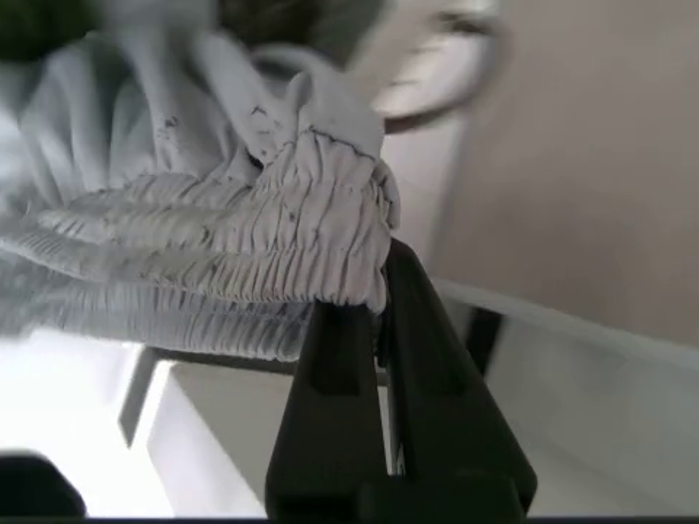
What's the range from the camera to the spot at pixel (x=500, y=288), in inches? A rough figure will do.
37
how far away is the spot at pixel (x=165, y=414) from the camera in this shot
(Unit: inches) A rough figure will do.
25
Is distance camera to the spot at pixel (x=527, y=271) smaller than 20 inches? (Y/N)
N.
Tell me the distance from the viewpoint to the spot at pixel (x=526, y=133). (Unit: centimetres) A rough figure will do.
95
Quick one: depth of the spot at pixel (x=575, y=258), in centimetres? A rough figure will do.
85
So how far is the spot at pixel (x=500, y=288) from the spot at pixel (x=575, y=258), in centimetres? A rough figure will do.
15
